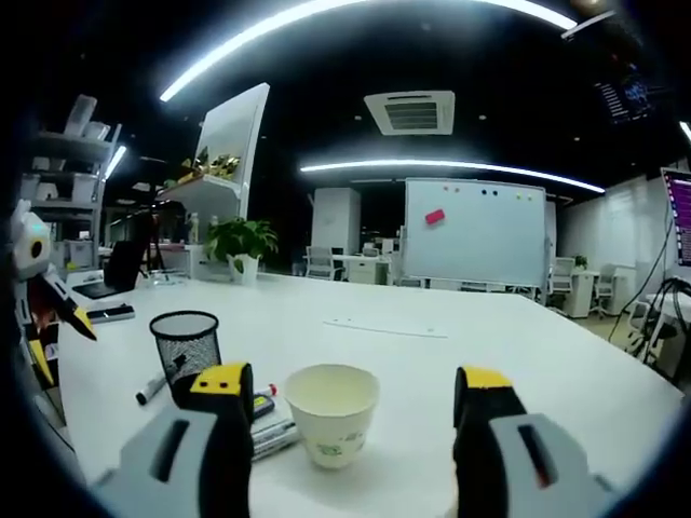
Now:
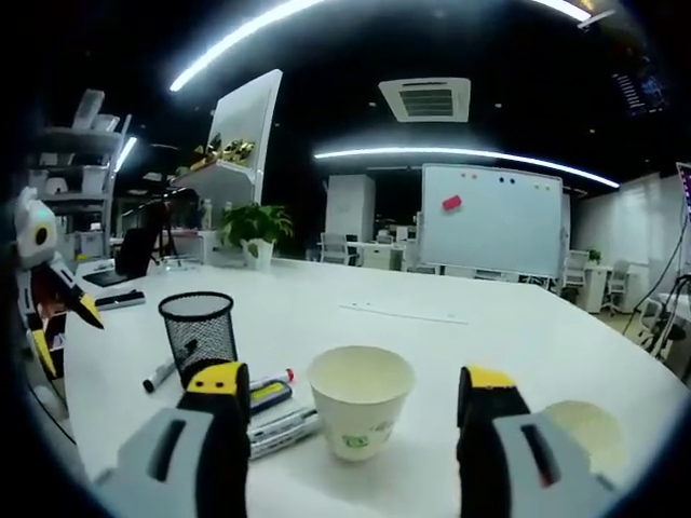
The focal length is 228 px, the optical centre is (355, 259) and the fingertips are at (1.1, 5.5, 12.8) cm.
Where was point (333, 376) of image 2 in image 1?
[306, 392]
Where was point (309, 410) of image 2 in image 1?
[289, 422]
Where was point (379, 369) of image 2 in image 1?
[348, 386]
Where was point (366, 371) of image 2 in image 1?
[336, 387]
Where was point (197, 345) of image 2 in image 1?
[185, 361]
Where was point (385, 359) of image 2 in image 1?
[354, 376]
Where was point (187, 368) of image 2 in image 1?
[176, 382]
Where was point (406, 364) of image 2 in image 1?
[374, 380]
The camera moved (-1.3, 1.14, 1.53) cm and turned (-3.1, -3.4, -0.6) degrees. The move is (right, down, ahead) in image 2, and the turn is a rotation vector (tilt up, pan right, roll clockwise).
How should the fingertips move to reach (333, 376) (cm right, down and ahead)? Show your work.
In image 1: (306, 392)
Lens distortion: too large to triangulate
Estimated depth: about 14.1 cm
Right of the camera: about -1.5 cm
Down from the camera: about 8.0 cm
From the fingertips = (right, down, depth) - fingertips = (-1.5, 8.0, 14.1) - (1.1, 5.5, 12.8) = (-2.6, 2.5, 1.3) cm
Between the fingers? no
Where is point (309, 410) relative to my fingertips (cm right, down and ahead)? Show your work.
In image 1: (289, 422)
Lens distortion: too large to triangulate
Estimated depth: about 17.3 cm
Right of the camera: about -4.2 cm
Down from the camera: about 13.9 cm
From the fingertips = (right, down, depth) - fingertips = (-4.2, 13.9, 17.3) - (1.1, 5.5, 12.8) = (-5.3, 8.4, 4.5) cm
Between the fingers? no
